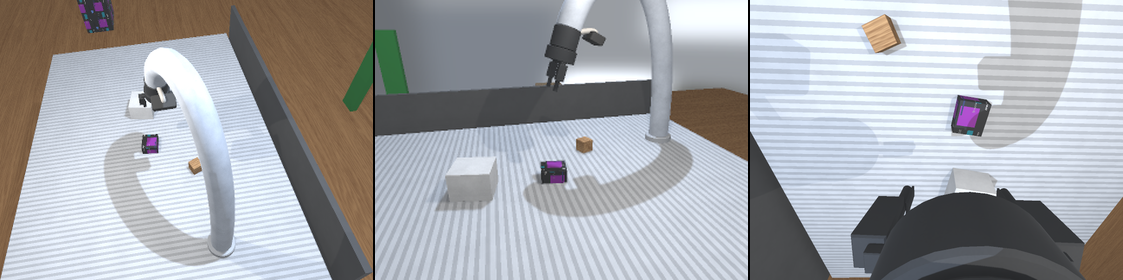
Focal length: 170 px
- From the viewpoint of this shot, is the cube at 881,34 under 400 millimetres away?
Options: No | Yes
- Yes
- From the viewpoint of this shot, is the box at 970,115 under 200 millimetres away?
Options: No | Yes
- No
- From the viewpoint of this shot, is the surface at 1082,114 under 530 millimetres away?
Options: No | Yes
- Yes
